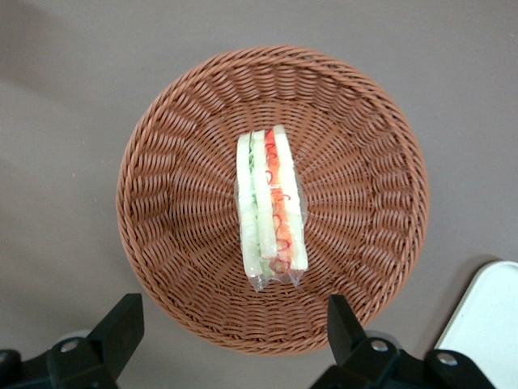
Input: Pick right or left: where is the basket seen at 178,202 relative to the sandwich in the photo?
[1] left
[2] right
Output: [1] left
Input: Which vertical image direction gets the gripper out of the way of the basket seen at 178,202?
[1] up
[2] down
Output: [2] down
